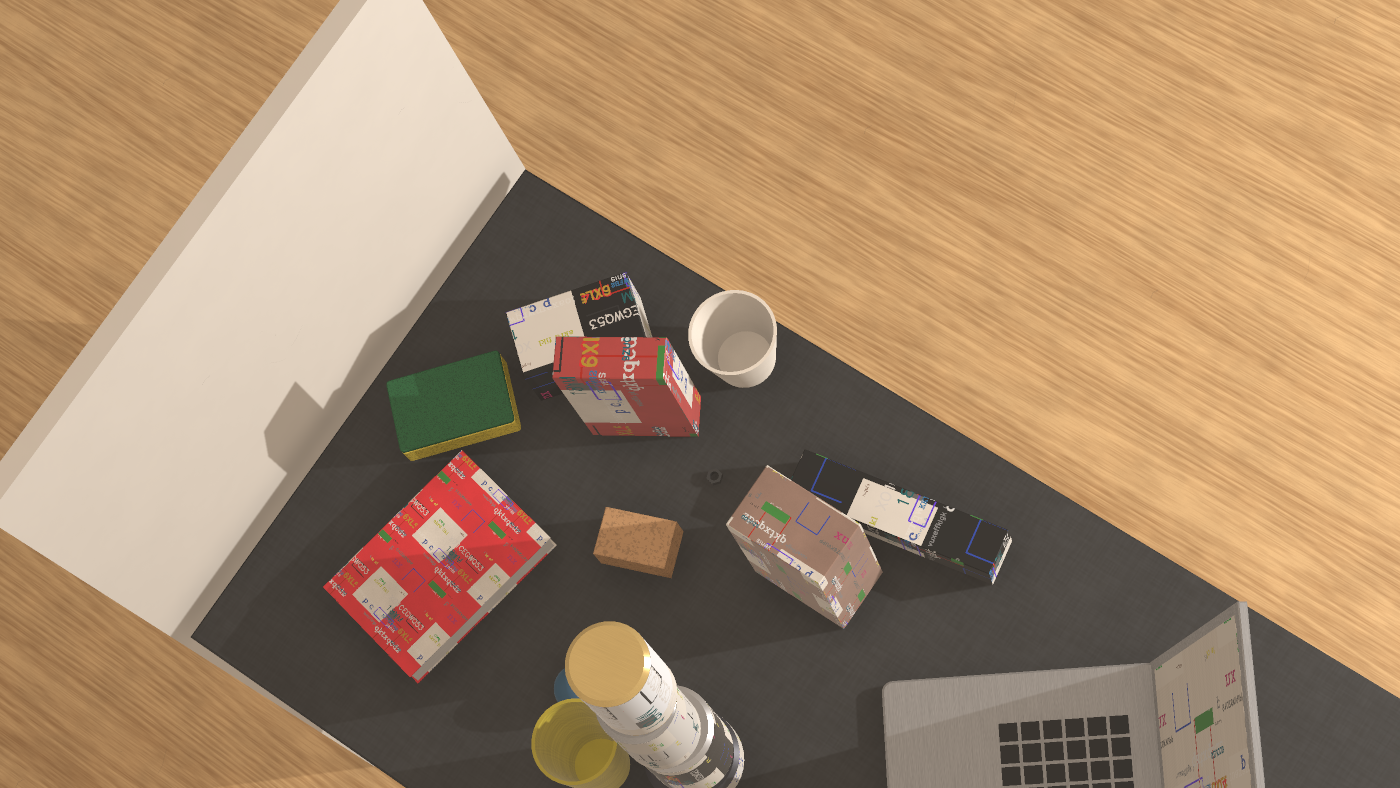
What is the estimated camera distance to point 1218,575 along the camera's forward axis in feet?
10.504

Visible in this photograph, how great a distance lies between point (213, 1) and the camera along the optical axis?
143.25 inches

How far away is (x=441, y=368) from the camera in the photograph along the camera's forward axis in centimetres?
264.8

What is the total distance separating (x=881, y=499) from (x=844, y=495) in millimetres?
33

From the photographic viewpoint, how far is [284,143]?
235.4 cm

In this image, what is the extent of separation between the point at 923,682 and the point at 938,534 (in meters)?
0.129

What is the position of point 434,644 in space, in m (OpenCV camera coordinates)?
(-0.237, 0.224, 2.576)

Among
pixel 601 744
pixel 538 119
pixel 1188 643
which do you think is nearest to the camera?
pixel 1188 643

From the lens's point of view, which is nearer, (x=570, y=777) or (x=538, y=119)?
(x=570, y=777)

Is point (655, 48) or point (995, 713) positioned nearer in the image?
point (995, 713)

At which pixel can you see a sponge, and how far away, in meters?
[453,405], 2.635 meters

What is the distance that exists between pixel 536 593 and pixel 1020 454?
85.8 centimetres

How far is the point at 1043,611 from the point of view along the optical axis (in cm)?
251.9

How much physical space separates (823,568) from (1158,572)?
32.1cm

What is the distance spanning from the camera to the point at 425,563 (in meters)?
2.601

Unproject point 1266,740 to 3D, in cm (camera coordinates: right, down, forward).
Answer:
(48.2, 29.5, 245.3)

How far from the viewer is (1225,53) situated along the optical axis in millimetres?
3385

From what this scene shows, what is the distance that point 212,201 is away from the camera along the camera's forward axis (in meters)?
2.314
